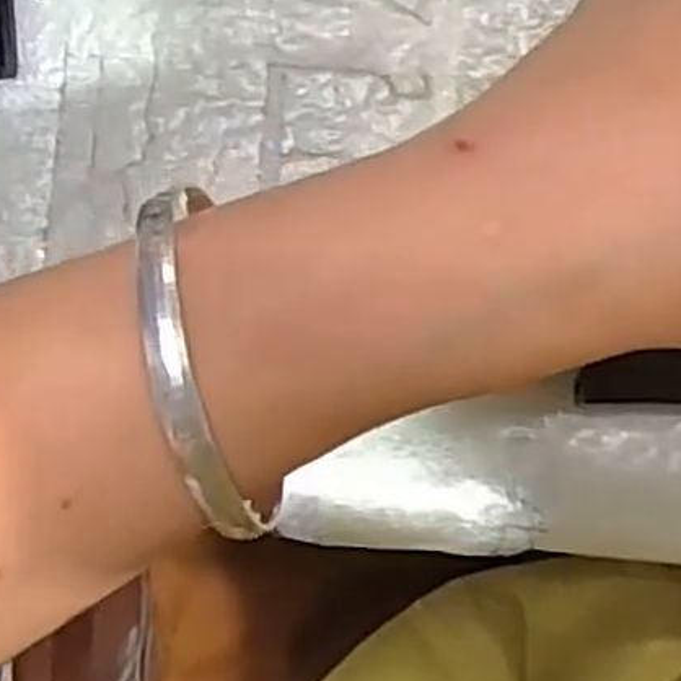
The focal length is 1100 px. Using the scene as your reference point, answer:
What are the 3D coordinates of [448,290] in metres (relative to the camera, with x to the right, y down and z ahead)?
(0.014, -0.007, 0.145)

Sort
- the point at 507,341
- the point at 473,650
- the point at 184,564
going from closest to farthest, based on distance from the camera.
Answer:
the point at 507,341
the point at 473,650
the point at 184,564

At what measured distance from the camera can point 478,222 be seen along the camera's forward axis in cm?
14.9

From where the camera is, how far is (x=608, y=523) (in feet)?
0.843

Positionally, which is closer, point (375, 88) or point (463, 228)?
point (463, 228)

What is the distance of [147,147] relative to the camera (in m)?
0.258

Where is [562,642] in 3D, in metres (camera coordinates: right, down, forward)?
(0.069, 0.093, 0.363)

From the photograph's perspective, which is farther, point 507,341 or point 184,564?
point 184,564

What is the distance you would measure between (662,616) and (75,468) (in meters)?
0.248

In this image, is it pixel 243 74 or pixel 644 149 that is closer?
pixel 644 149

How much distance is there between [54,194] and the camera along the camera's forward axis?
0.853 ft

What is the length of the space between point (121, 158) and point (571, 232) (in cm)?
14.3

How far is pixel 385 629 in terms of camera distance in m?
0.385

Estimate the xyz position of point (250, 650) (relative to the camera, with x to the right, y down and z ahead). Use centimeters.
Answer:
(-3.6, 11.8, 43.6)

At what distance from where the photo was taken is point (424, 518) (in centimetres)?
25.8

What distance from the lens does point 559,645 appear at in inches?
14.27

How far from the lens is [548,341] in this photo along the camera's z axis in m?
0.150

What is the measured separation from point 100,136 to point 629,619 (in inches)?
8.72

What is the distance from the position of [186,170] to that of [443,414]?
0.082m

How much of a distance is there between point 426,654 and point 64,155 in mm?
204

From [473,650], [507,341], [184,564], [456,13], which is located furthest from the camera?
[184,564]

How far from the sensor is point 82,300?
0.155 meters

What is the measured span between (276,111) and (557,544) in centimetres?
11.8
